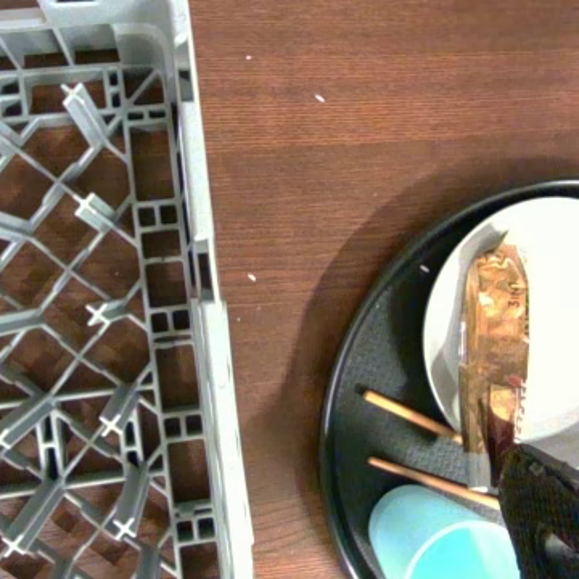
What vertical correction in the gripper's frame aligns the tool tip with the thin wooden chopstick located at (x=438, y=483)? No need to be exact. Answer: Down: 21 centimetres.
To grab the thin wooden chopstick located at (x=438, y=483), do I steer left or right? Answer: Right.
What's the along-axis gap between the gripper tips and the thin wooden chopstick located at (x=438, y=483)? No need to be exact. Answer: 19 centimetres.
